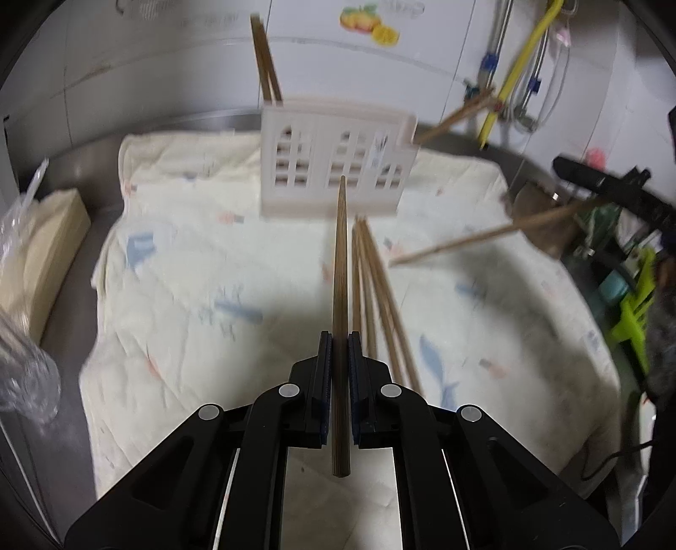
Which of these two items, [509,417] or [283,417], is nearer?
[283,417]

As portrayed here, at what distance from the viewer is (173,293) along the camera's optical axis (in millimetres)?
211

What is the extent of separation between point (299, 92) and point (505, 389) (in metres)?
0.454

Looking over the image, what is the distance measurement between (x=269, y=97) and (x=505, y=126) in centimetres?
54.2

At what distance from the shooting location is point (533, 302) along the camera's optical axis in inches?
11.48

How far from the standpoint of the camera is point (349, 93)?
13.18 inches

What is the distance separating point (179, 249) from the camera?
24.7cm

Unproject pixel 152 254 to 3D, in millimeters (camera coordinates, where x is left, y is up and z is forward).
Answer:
(208, 21, 231)

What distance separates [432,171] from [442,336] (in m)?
0.336

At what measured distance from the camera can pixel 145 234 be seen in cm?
23.9

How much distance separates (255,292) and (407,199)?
0.949 ft

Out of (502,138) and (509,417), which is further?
(502,138)

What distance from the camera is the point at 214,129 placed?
28.4 cm

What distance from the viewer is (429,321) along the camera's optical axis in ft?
0.801

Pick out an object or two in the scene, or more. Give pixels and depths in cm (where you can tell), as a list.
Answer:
- quilted mat [190,254]: 24.6 cm
- brown wooden chopstick [340,262]

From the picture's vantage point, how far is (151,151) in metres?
0.249

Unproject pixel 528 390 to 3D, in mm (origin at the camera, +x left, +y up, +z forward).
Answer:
(-195, -122, 198)

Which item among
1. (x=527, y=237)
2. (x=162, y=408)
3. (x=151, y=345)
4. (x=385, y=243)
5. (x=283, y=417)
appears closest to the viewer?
(x=283, y=417)
